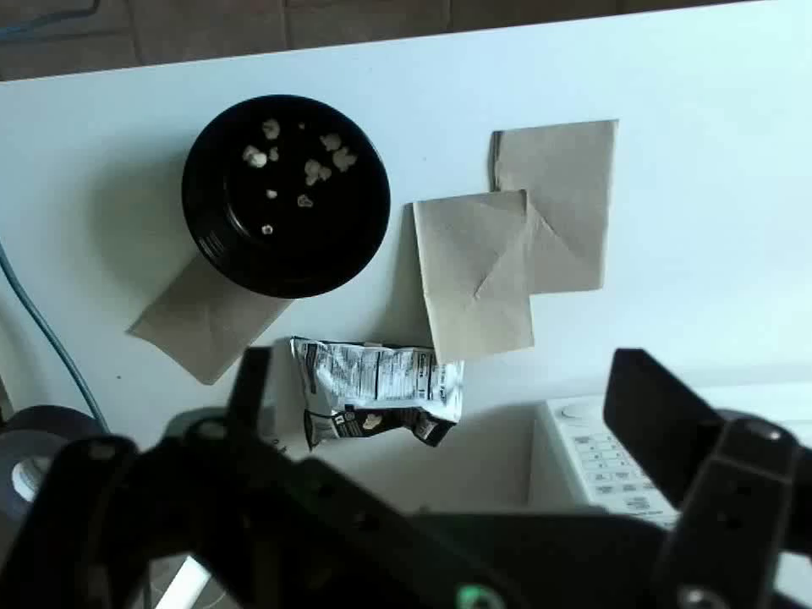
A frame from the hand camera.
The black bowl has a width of 6.9 inches.
